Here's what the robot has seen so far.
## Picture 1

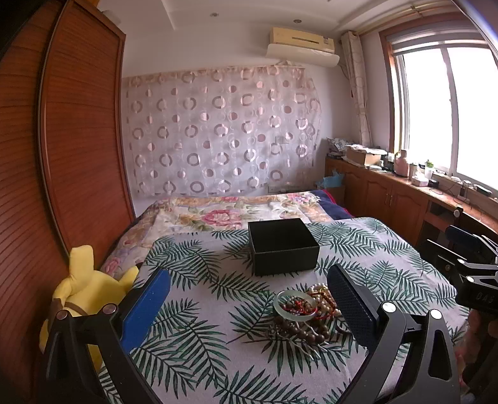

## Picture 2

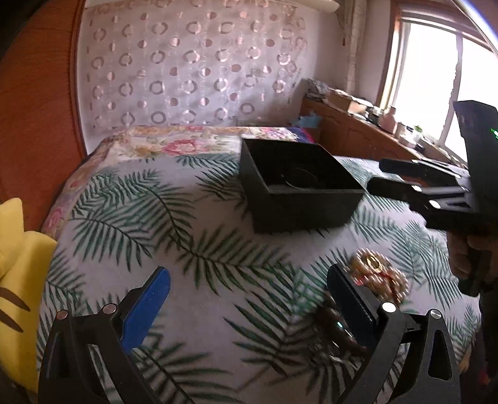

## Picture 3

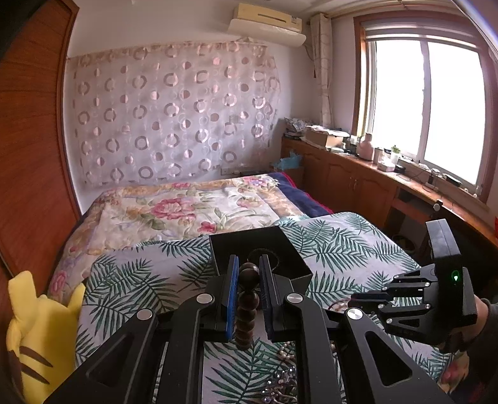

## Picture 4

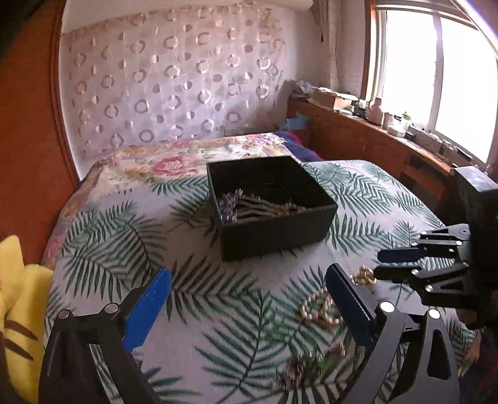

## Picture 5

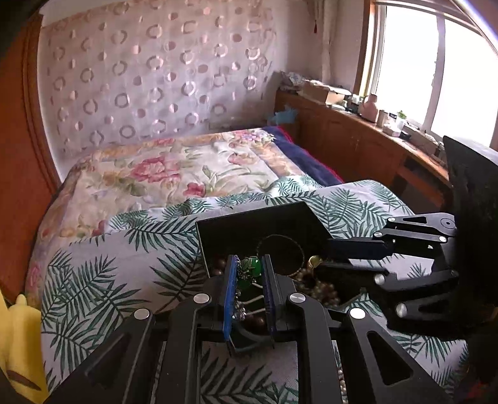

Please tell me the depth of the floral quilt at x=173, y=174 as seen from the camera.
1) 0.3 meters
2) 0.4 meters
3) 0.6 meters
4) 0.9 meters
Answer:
4
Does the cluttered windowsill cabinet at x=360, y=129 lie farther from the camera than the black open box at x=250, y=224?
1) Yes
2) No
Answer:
1
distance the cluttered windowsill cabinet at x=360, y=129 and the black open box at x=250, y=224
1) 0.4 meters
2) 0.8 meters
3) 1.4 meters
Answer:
3
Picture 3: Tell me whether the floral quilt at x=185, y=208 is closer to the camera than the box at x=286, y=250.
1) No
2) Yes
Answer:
1
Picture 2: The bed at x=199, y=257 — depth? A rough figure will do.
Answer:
0.2 meters
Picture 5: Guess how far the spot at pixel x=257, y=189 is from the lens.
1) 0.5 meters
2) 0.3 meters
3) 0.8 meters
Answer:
3
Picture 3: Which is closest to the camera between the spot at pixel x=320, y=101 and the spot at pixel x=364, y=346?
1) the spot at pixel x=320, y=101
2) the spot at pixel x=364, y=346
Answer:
2
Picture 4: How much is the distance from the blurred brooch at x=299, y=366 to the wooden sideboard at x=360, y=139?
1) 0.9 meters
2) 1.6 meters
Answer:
2
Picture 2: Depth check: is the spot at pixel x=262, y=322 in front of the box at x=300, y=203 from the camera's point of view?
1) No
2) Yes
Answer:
2
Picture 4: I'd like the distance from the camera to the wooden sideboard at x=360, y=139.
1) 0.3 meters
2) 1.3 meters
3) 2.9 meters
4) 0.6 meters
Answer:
2
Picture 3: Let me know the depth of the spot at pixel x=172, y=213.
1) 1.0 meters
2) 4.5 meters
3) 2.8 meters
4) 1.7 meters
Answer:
1
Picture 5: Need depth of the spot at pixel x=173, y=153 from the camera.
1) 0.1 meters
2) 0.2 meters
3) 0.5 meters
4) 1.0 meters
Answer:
4
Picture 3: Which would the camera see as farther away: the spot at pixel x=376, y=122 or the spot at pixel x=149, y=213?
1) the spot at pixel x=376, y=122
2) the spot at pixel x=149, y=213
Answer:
1
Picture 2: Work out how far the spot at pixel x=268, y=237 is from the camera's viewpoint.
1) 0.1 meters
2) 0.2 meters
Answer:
2
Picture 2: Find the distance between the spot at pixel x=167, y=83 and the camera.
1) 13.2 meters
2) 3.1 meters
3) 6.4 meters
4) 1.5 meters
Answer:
4
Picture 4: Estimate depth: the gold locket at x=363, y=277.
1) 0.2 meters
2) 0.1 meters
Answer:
1
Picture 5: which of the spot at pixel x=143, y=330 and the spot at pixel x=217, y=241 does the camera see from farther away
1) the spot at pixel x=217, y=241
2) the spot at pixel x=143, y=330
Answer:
1
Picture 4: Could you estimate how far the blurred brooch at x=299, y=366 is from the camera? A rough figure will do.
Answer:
0.1 meters
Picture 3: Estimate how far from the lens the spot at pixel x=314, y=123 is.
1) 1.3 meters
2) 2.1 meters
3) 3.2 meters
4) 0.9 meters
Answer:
2
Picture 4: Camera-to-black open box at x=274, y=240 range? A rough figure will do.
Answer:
0.2 meters
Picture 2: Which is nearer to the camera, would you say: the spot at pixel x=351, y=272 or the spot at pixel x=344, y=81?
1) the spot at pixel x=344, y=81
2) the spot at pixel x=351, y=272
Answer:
2
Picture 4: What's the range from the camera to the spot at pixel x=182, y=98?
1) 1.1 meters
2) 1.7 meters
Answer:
2
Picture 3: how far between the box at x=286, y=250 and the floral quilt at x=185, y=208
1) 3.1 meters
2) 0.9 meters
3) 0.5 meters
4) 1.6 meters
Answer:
2
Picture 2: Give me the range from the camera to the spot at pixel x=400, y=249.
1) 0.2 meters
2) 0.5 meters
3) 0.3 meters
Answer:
1
